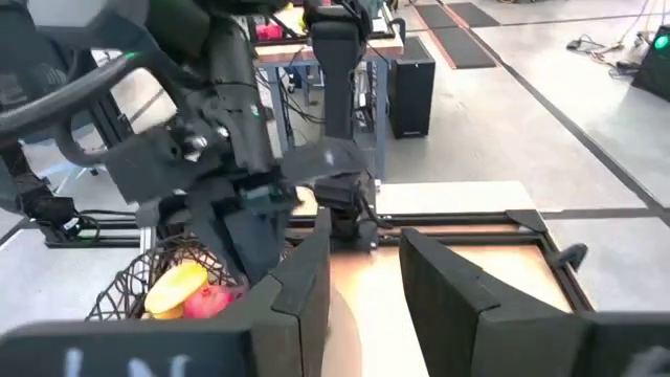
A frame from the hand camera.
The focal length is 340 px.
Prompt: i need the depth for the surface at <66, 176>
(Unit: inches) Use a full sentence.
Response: Measured from the camera, the surface at <66, 176> is 98 in away.

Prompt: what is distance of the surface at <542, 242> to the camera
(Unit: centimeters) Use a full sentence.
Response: In camera coordinates, the surface at <542, 242> has a depth of 61 cm.

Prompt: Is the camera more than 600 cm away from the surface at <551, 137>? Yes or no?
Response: no

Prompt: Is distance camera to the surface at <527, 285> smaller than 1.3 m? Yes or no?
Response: yes

